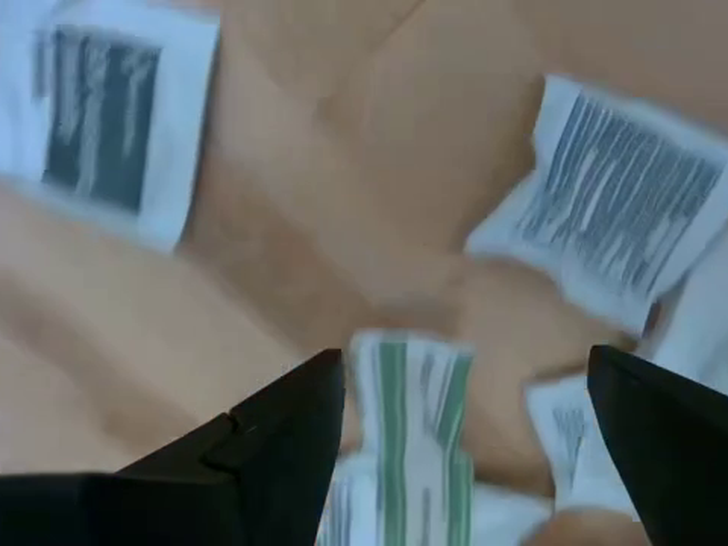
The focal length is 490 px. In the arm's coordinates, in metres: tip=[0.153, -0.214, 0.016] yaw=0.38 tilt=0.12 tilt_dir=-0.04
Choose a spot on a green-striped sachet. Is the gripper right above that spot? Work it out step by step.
Green-striped sachet: at (411, 410)
Spot straight below the gripper: (449, 322)
Offset right in the picture ≈ -0.010 m
Offset up in the picture ≈ -0.025 m
Picture right, in the arm's axes = (cos(yaw), sin(yaw)) = (cos(0.38), sin(0.38)) = (0.929, 0.371)
Picture up, in the arm's axes = (-sin(yaw), cos(yaw)) = (-0.371, 0.929)
Move = offset right * picture right + offset up * picture up = -0.010 * (0.929, 0.371) + (-0.025) * (-0.371, 0.929) = (0.000, -0.027) m
Target = tip + move = (0.153, -0.214) + (0.000, -0.027) = (0.153, -0.241) m
Distance to move = sqrt(0.000^2 + (-0.027)^2) = 0.027 m
Lined up (within 0.02 m)? 0.027 >= 0.02, so no
